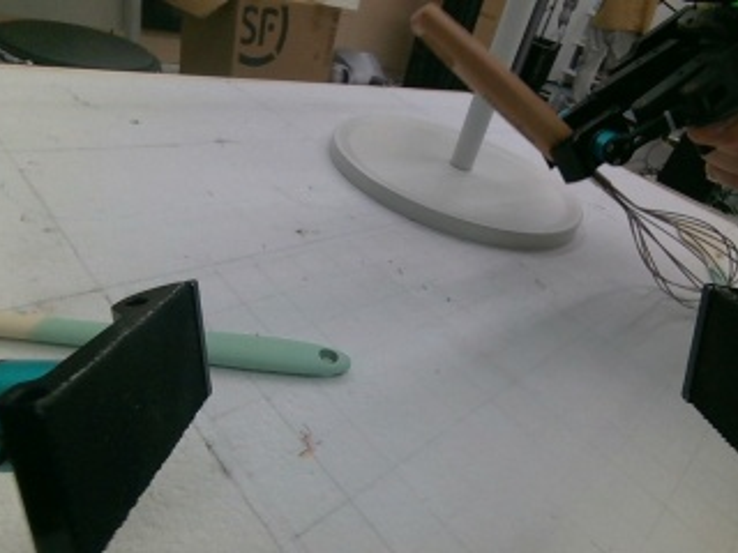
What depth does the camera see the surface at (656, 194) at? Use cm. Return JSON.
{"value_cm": 55.0}
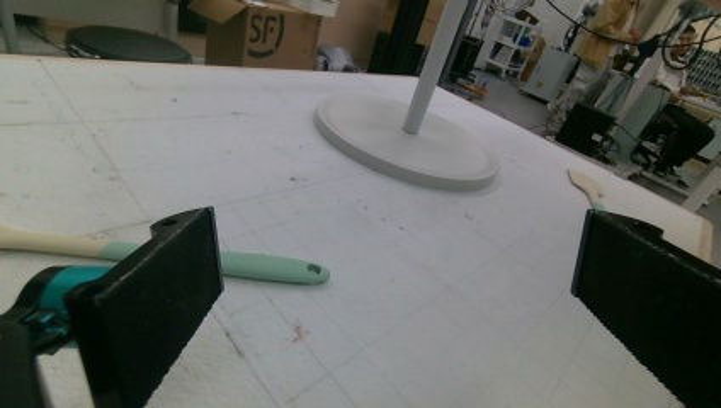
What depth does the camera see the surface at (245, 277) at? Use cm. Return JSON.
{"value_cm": 18.7}
